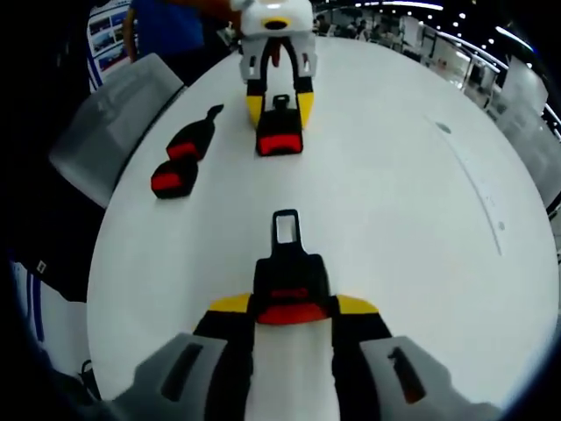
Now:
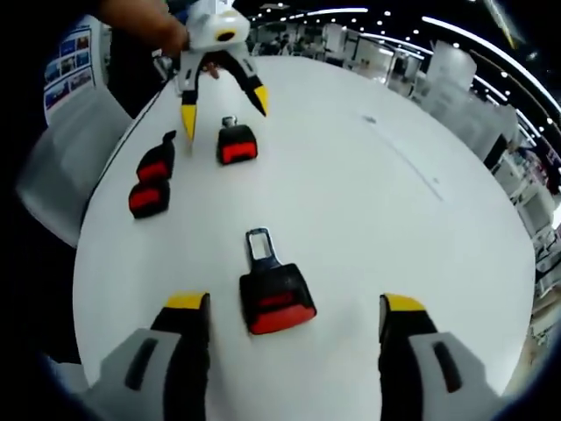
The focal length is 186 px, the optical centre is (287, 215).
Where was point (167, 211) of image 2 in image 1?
[190, 197]
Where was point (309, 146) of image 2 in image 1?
[367, 147]
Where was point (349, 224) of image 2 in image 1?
[384, 263]
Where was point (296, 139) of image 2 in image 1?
[353, 137]
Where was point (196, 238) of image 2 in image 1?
[209, 235]
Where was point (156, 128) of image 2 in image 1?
[206, 100]
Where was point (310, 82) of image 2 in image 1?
[383, 72]
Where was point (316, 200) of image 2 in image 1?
[355, 222]
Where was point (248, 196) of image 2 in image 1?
[277, 199]
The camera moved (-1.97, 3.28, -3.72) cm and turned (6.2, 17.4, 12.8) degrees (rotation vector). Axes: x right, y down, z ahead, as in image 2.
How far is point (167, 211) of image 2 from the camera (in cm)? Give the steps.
Match in image 1: (190, 197)
Lens distortion: too large to triangulate
Depth by eye ≈ 18.2 cm
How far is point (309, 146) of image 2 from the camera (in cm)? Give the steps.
Match in image 1: (367, 147)
Lens distortion: too large to triangulate
Depth by eye ≈ 27.1 cm
